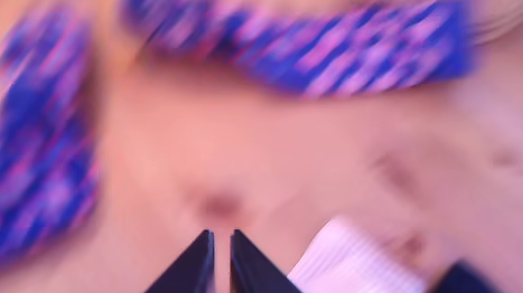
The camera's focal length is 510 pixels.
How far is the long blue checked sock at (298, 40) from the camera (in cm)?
41.4
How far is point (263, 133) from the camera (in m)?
0.399
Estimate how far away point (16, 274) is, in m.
0.324
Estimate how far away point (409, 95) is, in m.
0.428
